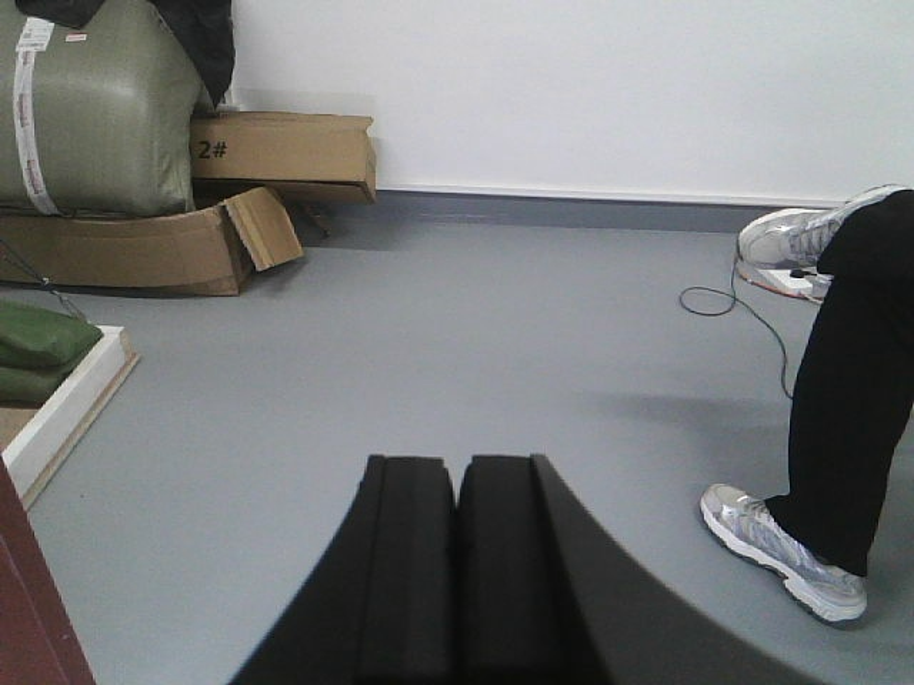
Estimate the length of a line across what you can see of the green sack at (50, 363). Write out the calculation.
Physical size ≈ 18.5 cm
Opposite edges: (50, 311), (50, 394)
Size in the image = 394 - 311 = 83 px
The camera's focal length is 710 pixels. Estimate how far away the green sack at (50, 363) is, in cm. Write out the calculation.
Depth = focal length * physical size / size in the image = 710 * 18.5 / 83 = 158.3 cm
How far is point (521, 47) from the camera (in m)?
2.106
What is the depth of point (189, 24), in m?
1.920
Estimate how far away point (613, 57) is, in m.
2.101
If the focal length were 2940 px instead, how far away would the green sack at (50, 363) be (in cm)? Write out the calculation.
Depth = focal length * physical size / size in the image = 2940 * 18.5 / 83 = 655.3 cm
